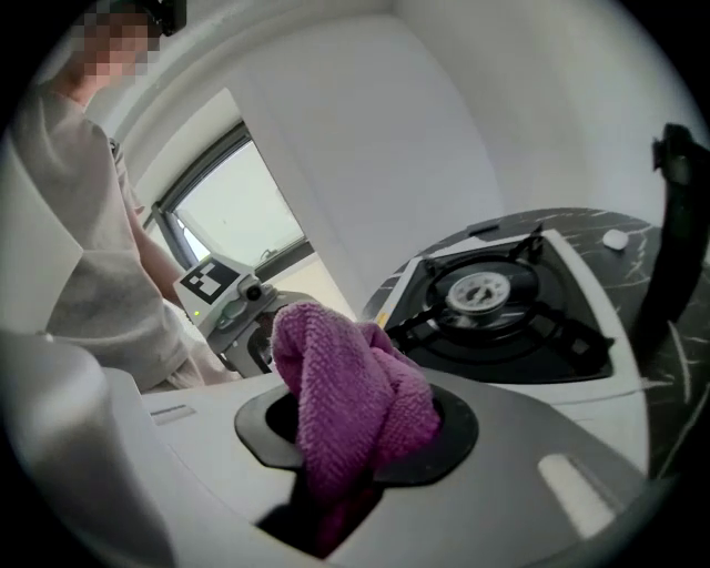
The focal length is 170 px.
Query: What's the camera's distance to the purple cloth near (350, 399)?
1) 0.07 m
2) 0.05 m
3) 0.03 m
4) 0.11 m
Result: 2) 0.05 m
Query: What's the camera's distance to the point at (205, 306)?
1) 0.20 m
2) 0.09 m
3) 0.13 m
Result: 3) 0.13 m
Query: What's the camera's distance to the point at (501, 214)?
1) 0.35 m
2) 0.72 m
3) 0.09 m
4) 0.17 m
Result: 2) 0.72 m
Query: What's the camera's distance to the point at (311, 202)?
1) 0.30 m
2) 0.63 m
Result: 2) 0.63 m
Query: What's the camera's distance to the point at (489, 183)?
1) 1.32 m
2) 0.67 m
Result: 2) 0.67 m
